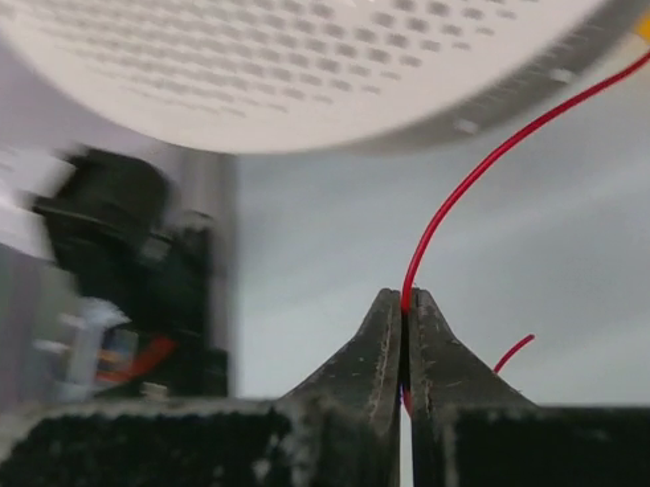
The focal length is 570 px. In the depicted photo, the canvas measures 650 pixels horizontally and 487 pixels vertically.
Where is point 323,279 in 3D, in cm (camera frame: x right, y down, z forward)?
(0.1, 3.0, 47.6)

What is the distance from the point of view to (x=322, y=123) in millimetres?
115

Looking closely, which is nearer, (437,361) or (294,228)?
(437,361)

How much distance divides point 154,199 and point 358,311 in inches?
6.58

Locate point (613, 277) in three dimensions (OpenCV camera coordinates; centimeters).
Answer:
(20.1, 2.4, 37.2)

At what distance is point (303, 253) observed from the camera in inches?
20.02

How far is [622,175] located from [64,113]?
624mm

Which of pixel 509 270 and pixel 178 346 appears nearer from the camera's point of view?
pixel 509 270

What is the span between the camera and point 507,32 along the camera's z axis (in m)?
0.09

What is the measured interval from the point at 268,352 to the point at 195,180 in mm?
282

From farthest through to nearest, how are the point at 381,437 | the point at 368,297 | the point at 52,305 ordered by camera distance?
the point at 52,305
the point at 368,297
the point at 381,437

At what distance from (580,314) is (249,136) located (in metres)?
0.31

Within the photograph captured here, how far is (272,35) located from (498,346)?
0.991 feet

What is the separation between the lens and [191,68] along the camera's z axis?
128mm

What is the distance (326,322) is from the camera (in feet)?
1.45

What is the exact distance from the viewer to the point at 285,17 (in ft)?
0.38

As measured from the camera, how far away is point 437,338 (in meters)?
0.10

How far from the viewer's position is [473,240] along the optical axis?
1.460 ft

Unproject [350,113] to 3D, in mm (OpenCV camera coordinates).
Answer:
(5, -25, 111)

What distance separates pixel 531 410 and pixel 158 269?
419 millimetres

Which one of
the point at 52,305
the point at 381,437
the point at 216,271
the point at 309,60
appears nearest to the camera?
the point at 381,437

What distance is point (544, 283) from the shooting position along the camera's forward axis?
39.1 centimetres

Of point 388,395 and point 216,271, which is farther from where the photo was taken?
point 216,271
